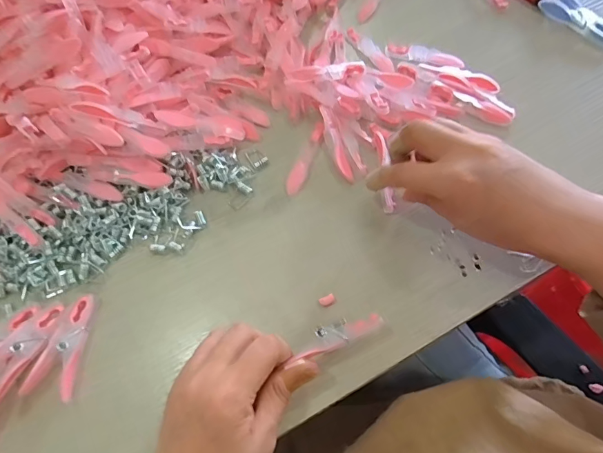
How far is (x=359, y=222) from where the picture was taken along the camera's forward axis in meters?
0.339

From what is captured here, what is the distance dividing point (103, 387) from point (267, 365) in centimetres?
14.3

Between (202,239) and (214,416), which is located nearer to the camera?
(214,416)

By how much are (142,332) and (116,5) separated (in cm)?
32.2

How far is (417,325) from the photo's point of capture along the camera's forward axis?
0.296 meters

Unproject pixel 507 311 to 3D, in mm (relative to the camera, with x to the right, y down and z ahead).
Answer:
(202, 84, 403)

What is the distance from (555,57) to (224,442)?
1.484ft

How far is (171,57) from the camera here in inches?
16.58

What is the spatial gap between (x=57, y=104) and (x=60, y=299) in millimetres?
174

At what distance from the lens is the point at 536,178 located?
0.838 feet

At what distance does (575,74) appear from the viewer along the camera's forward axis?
1.305 feet

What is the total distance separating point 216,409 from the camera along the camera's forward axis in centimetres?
22.5

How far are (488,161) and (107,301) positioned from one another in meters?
0.301

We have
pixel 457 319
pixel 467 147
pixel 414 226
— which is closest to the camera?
pixel 467 147

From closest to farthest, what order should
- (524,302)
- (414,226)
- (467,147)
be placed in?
(467,147) → (414,226) → (524,302)

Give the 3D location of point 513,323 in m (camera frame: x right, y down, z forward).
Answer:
(0.206, 0.094, 0.398)

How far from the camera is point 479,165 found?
0.836ft

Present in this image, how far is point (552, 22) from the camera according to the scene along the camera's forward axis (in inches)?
16.32

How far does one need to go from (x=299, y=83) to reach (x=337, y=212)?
0.136 metres

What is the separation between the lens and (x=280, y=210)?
355mm

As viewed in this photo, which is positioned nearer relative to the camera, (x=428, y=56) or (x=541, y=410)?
(x=541, y=410)

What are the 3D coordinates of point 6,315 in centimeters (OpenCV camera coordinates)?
(-24.2, 7.3, 33.6)

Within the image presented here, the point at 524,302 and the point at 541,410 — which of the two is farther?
the point at 524,302
